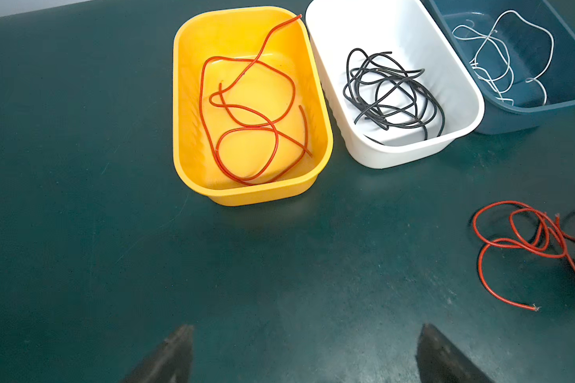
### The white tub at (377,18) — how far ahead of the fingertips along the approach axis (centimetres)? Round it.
41 cm.

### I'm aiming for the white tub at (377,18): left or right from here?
Right.

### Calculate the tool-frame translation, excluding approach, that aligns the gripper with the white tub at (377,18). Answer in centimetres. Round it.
Right 12 cm, then up 13 cm.

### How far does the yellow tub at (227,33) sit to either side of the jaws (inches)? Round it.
Left 4 in.

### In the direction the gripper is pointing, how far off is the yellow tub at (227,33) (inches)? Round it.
14 in.

